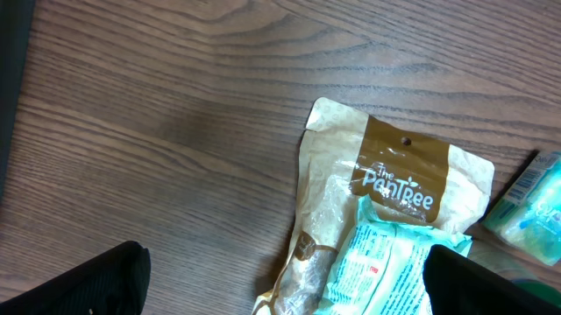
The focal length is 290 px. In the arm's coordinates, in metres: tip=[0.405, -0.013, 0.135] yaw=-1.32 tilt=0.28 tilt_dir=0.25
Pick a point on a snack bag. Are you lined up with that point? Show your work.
Snack bag: pixel (423, 179)
Where the gripper would land: (280, 169)
Offset right in the image ≈ 0.106 m
Offset up in the image ≈ 0.000 m
Image right, in the arm's axes = (cos(yaw), sin(yaw)) = (cos(-1.32), sin(-1.32)) = (0.248, -0.969)
Image up, in the arm's axes = (-sin(yaw), cos(yaw)) = (0.969, 0.248)
Move = offset right * image right + offset up * image up = 0.106 * (0.248, -0.969) + 0.000 * (0.969, 0.248) = (0.026, -0.103) m
Target = tip + move = (0.405, -0.013) + (0.026, -0.103) = (0.431, -0.116) m
Length of the move = sqrt(0.026^2 + (-0.103)^2) = 0.106 m
Lined up (within 0.02 m)? 0.106 >= 0.02, so no
